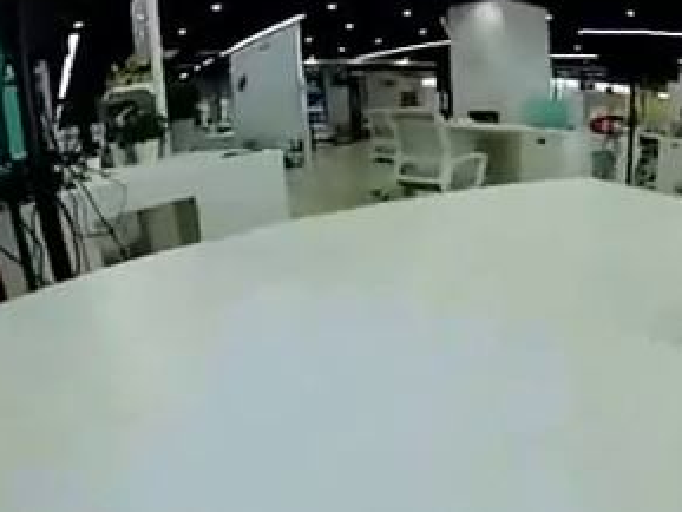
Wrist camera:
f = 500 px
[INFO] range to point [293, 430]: 199 mm
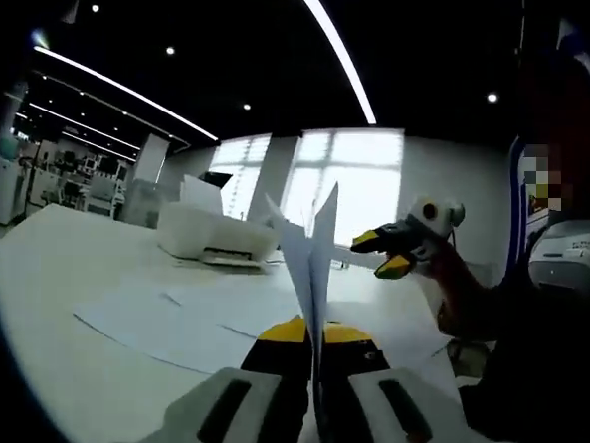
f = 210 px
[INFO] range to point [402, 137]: 2596 mm
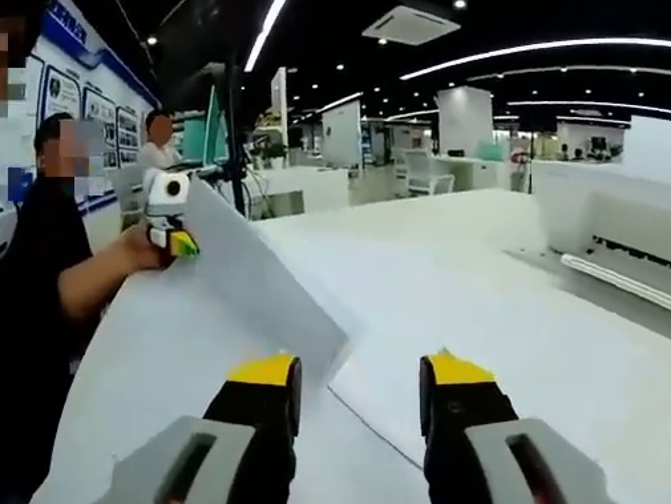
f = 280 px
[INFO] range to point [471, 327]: 230 mm
